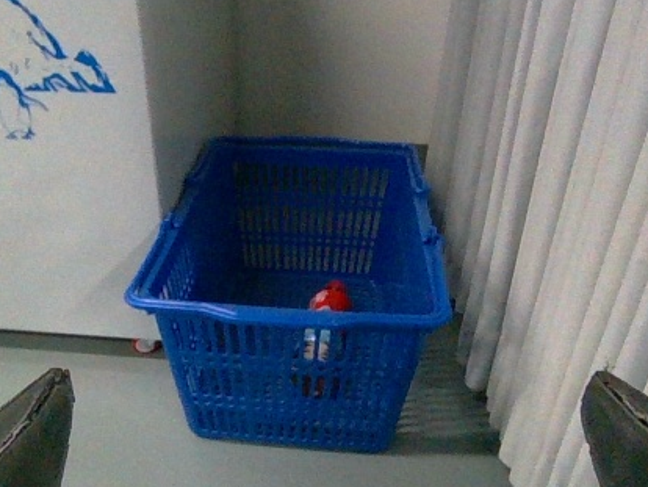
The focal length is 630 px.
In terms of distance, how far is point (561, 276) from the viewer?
0.60 metres

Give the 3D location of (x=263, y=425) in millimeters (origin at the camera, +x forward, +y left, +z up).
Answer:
(778, 77, -229)

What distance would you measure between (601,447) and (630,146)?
1.404 ft

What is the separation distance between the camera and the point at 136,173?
733 mm

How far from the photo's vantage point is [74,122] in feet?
2.28

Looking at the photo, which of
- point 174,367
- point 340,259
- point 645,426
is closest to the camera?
point 645,426

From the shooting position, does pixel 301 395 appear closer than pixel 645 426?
No

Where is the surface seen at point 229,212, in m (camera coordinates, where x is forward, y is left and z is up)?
(0.955, 0.147, 0.048)

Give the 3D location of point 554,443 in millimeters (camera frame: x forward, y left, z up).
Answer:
(622, -224, -196)

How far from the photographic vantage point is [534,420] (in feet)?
2.18

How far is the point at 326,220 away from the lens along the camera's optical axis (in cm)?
102.2

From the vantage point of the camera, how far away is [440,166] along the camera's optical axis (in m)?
1.00

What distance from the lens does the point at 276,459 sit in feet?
2.52

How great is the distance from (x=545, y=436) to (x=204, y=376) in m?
0.38

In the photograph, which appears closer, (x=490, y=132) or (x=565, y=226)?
(x=565, y=226)

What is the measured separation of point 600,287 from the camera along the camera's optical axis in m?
0.52

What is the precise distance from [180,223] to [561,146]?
43.2 cm

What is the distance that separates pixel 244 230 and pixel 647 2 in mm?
693

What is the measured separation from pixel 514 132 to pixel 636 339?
0.31m

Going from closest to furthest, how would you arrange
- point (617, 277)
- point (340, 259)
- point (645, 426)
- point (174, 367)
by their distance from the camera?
1. point (645, 426)
2. point (617, 277)
3. point (174, 367)
4. point (340, 259)

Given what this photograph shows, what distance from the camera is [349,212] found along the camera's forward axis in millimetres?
1016

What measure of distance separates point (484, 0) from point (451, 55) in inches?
5.02
